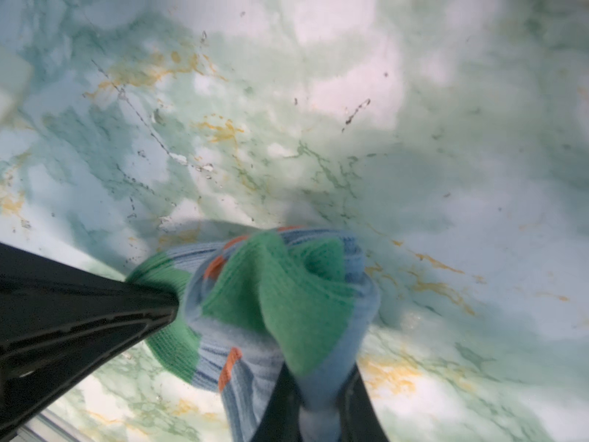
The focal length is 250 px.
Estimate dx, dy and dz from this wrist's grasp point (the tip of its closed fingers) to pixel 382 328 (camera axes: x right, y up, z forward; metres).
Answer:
(0.034, 0.002, 0.016)

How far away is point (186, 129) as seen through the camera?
0.124m

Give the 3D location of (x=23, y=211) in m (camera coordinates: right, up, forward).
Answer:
(-0.183, 0.006, 0.182)

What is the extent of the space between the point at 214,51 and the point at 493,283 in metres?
0.148

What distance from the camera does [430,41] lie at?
3.23 inches

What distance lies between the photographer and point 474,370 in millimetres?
101

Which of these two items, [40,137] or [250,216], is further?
[40,137]

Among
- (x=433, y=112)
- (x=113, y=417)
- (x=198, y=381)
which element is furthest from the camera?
(x=113, y=417)

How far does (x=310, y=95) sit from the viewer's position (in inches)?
3.94

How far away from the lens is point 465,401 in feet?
0.346

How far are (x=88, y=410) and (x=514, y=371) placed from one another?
0.289m

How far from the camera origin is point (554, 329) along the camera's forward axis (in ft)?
0.288

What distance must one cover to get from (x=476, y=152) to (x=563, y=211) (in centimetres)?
3.5

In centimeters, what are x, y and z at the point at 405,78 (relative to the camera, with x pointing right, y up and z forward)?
(4.1, 4.9, 8.7)

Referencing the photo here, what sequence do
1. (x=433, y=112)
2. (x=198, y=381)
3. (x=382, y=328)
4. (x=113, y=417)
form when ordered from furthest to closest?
(x=113, y=417) → (x=198, y=381) → (x=382, y=328) → (x=433, y=112)

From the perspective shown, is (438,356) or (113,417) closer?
(438,356)

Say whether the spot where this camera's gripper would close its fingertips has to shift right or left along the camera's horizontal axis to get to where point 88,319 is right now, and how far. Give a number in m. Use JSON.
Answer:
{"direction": "left", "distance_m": 0.088}

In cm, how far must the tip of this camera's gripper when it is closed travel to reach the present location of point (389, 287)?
4.3

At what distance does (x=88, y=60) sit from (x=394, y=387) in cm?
21.8

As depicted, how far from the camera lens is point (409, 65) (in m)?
0.086

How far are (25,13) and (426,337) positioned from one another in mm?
256

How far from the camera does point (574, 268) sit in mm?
81

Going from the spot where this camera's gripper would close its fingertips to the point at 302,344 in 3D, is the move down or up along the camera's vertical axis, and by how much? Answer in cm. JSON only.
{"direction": "up", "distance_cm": 1.8}

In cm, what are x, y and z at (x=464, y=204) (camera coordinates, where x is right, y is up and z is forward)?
(6.5, 0.6, 8.9)

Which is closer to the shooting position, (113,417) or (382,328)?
(382,328)

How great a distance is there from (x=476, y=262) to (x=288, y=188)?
0.082 m

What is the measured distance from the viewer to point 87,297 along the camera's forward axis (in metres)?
0.111
